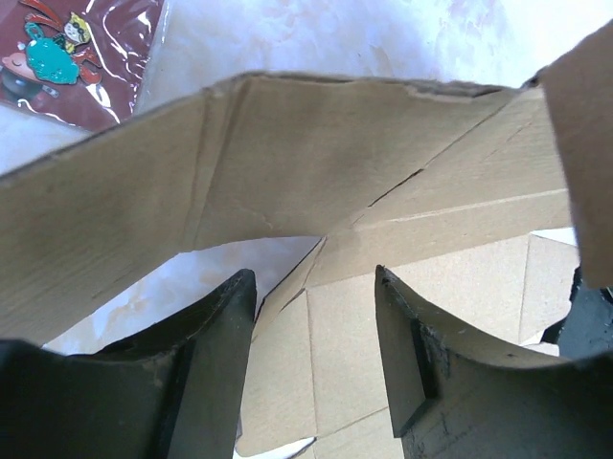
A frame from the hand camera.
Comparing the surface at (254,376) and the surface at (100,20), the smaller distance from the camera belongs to the surface at (100,20).
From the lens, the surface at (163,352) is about seven centimetres away.
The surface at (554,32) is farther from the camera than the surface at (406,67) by eleven centimetres.
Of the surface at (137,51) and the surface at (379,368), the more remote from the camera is the surface at (379,368).
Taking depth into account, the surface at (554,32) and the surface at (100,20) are forty-two centimetres apart.
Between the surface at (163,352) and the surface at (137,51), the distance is fifteen centimetres.
